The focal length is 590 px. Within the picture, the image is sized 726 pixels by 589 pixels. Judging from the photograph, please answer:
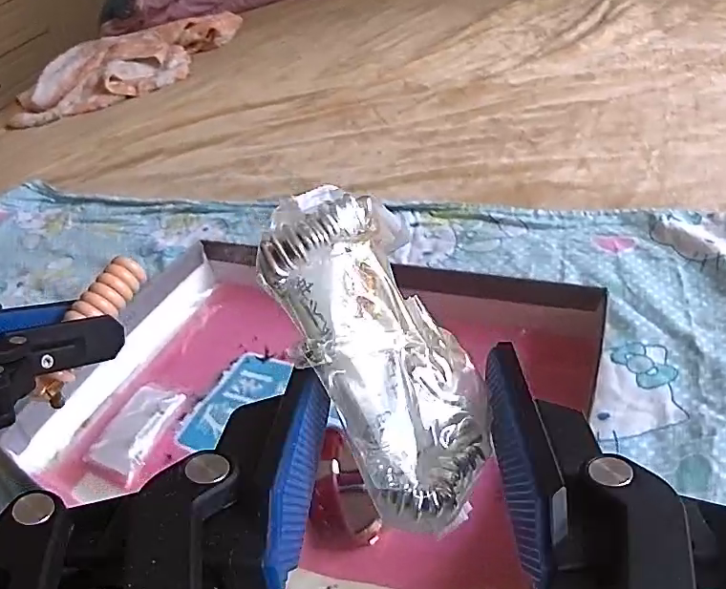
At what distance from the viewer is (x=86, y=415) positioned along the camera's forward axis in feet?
1.171

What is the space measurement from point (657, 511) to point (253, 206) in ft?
1.652

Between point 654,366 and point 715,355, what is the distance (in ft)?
0.121

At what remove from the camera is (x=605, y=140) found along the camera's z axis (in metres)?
0.510

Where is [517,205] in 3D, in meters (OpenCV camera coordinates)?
(0.124, -0.070, 0.457)

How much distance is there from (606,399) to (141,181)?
558mm

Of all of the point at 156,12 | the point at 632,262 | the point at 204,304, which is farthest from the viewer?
the point at 156,12

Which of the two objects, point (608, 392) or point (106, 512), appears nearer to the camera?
point (106, 512)

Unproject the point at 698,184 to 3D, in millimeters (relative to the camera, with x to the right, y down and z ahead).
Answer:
(278, -84, 423)

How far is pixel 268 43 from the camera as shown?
1064mm

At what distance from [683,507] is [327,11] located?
1.295 m

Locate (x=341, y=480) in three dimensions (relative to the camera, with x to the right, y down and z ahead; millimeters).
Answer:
(-9, 73, 222)

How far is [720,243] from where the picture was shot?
356mm

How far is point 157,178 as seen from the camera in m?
0.648

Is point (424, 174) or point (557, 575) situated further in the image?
point (424, 174)

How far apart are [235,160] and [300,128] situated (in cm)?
9.1

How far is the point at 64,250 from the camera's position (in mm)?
557

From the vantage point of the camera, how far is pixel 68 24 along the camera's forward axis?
2238 millimetres

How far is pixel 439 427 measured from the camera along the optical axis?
113 millimetres

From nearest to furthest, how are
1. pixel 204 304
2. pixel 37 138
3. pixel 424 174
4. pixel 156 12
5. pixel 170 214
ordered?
1. pixel 204 304
2. pixel 424 174
3. pixel 170 214
4. pixel 37 138
5. pixel 156 12

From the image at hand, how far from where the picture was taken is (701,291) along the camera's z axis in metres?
0.332

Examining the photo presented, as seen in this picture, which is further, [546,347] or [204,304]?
[204,304]

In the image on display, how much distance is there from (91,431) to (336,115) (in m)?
0.467
